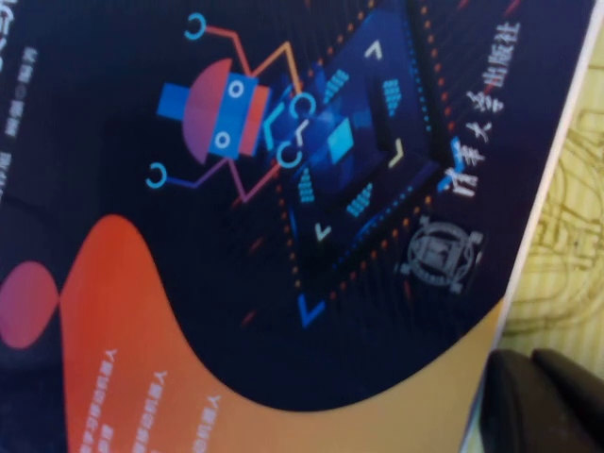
The distance between the lens and point (458, 231) is 0.132 metres.
The distance separating point (519, 100) and point (426, 327) is roughly 0.055 metres.
The depth of point (365, 189) is 0.138 metres.
